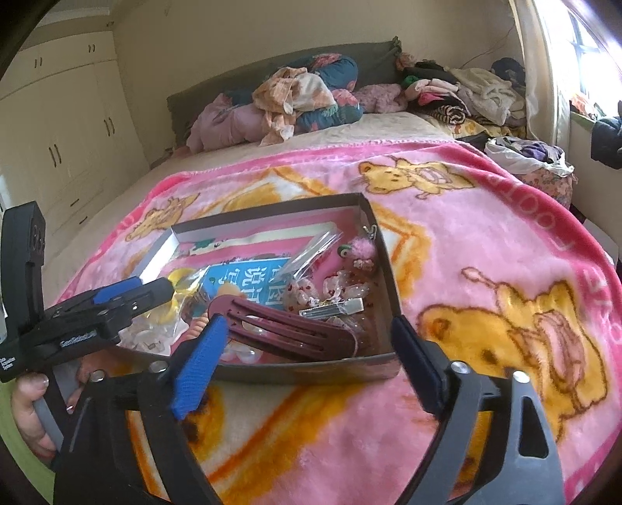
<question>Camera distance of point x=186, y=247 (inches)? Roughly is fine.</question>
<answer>14 in</answer>
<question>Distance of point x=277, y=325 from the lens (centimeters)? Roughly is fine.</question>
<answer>16 cm</answer>
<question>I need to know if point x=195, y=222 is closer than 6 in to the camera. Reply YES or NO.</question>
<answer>NO</answer>
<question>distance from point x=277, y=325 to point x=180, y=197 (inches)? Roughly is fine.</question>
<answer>22 in</answer>
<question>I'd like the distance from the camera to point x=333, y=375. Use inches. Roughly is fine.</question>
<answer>6 in</answer>
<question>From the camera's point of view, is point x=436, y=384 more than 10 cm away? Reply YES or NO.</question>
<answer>NO</answer>
